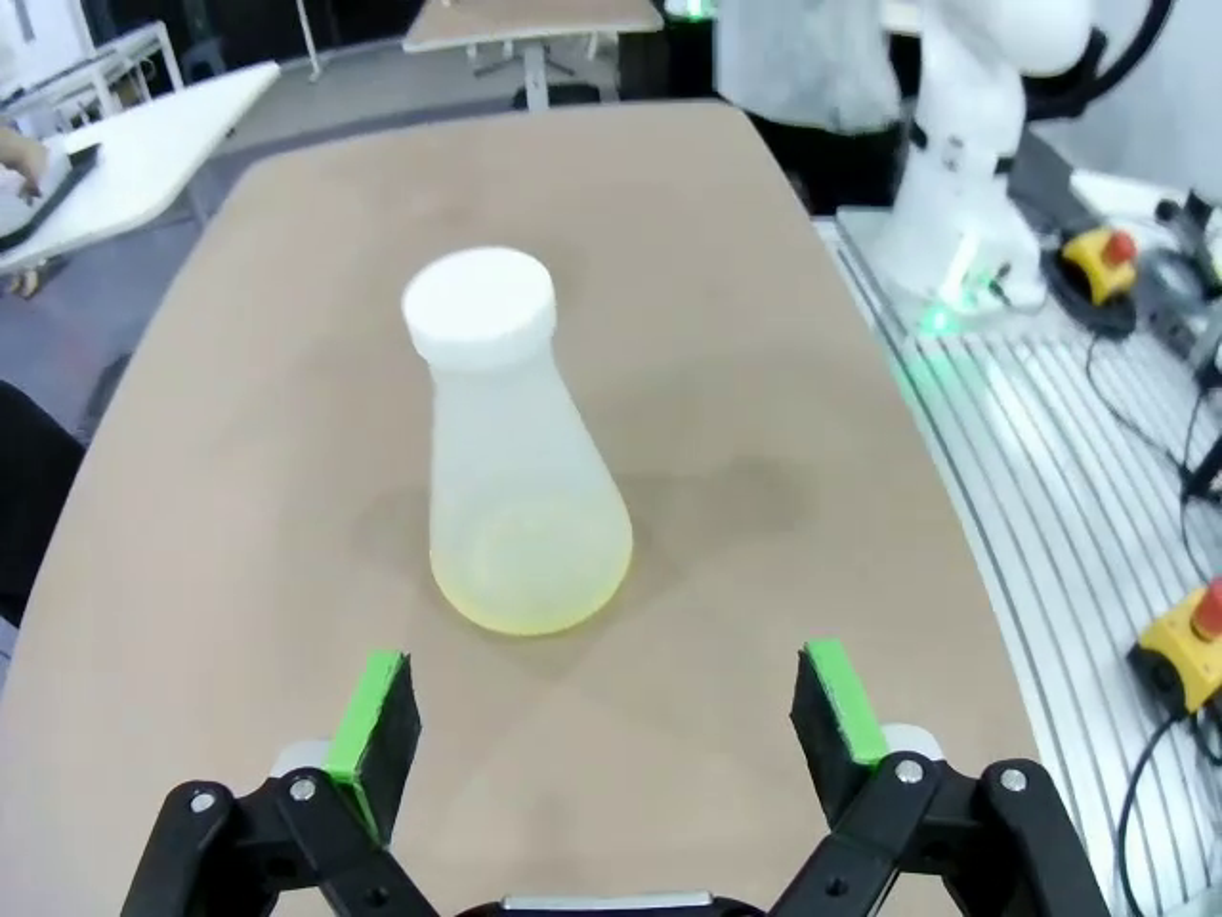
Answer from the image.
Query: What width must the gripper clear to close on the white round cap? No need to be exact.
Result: I'd say 5 centimetres.
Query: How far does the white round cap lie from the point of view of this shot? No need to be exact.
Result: Looks like 22 centimetres.
